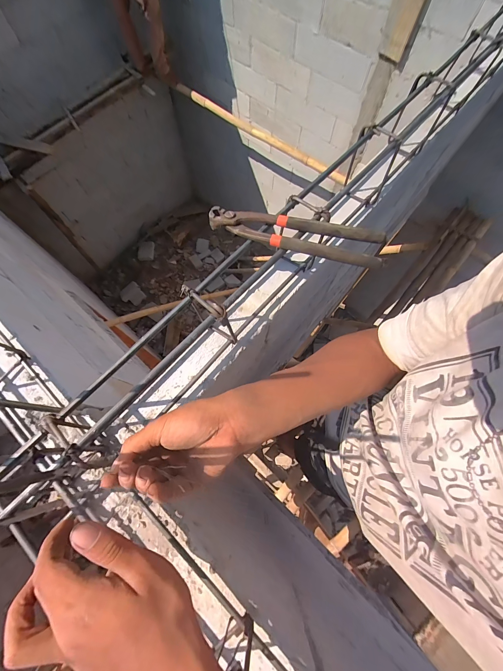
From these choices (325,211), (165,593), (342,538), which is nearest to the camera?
(165,593)

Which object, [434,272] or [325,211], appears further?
[434,272]

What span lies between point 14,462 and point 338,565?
1202 millimetres

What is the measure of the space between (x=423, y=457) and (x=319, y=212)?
1.015 ft

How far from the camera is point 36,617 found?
210 mm

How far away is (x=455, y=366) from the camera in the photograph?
25.9 centimetres

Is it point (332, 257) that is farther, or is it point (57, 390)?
point (57, 390)

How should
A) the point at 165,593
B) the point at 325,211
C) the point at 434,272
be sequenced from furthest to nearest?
1. the point at 434,272
2. the point at 325,211
3. the point at 165,593

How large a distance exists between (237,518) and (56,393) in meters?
0.42

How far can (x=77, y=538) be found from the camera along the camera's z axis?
204 millimetres

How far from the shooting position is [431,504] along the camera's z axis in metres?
0.26

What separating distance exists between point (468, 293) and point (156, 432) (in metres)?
0.33

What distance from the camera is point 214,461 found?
253 millimetres

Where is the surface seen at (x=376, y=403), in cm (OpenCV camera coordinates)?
(20.0, 10.9, 43.3)

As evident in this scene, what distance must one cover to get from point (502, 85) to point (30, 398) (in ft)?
7.14

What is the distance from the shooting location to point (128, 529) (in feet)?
1.15

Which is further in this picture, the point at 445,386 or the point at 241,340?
the point at 241,340

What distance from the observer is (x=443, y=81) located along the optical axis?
0.56m

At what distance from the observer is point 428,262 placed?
1.90 m

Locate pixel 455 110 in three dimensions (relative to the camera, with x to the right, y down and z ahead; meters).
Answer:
(0.476, -0.527, 0.631)

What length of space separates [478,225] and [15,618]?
2798 mm

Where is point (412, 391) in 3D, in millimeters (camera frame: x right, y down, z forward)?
(188, 65, 315)

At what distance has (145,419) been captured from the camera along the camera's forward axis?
1.268 ft
